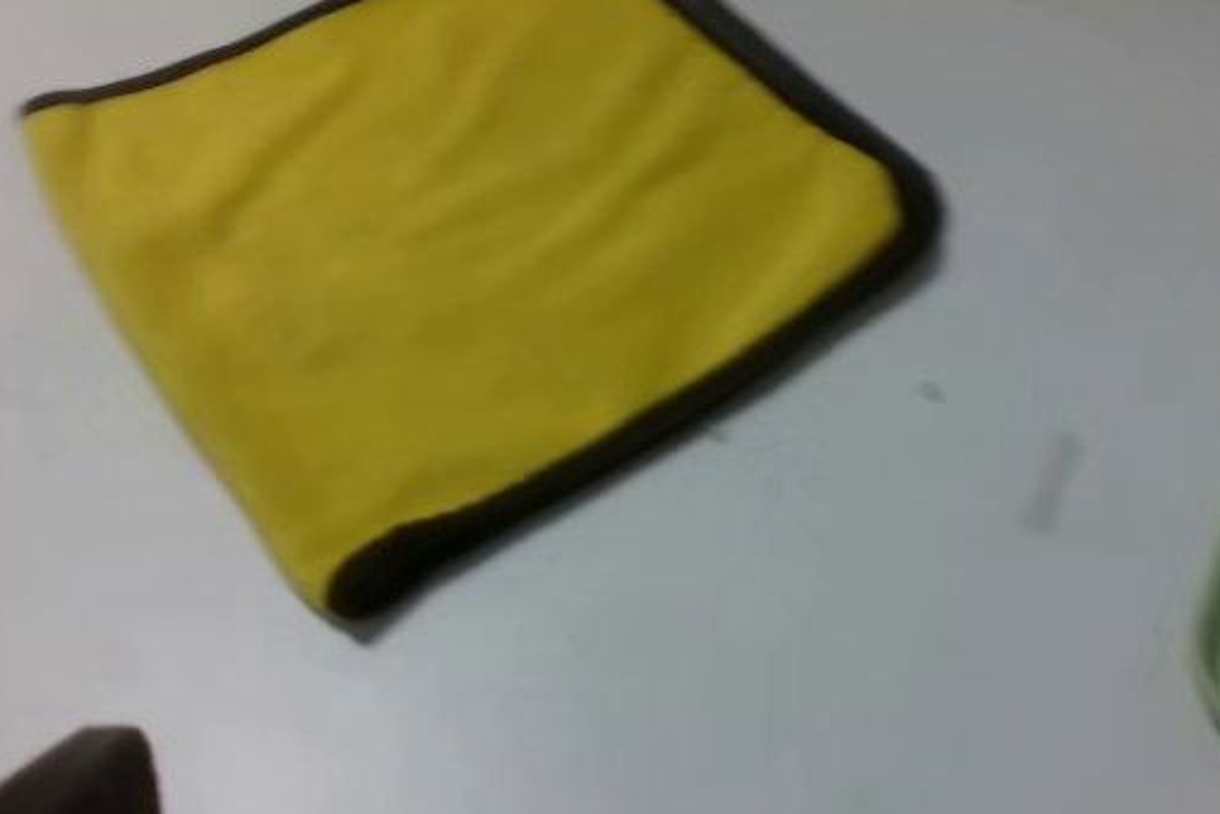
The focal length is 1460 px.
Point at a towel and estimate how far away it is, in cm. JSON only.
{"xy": [464, 226], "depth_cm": 52.0}
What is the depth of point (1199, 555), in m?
0.422
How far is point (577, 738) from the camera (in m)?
0.408
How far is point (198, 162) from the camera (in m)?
0.550
